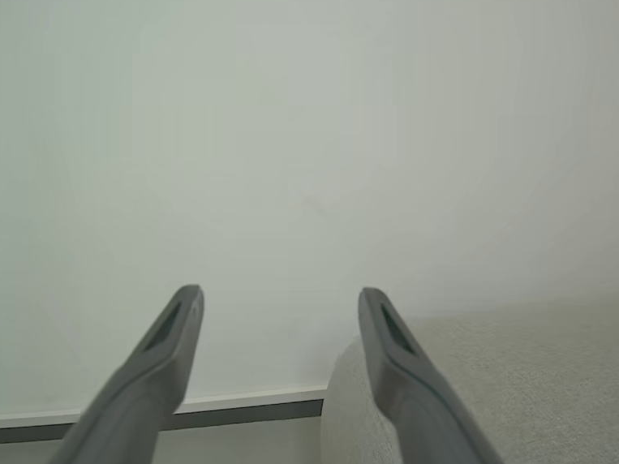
<question>How far does the camera sit from the spot at pixel column 603, row 8?</question>
<answer>That's 636 mm.</answer>
<question>How far does the camera sit from the seat at column 581, row 404?</question>
<answer>That's 308 mm.</answer>
<question>How far does the camera sit from the spot at pixel column 539, row 6?</question>
<answer>That's 630 mm.</answer>
<question>How far does the camera sit from the spot at pixel column 518, row 350?</question>
<answer>That's 386 mm.</answer>
<question>How far does the camera sit from the spot at pixel column 543, row 73?</question>
<answer>That's 657 mm.</answer>
<question>How far does the camera sit from the spot at pixel column 201, row 271?</question>
<answer>That's 692 mm.</answer>
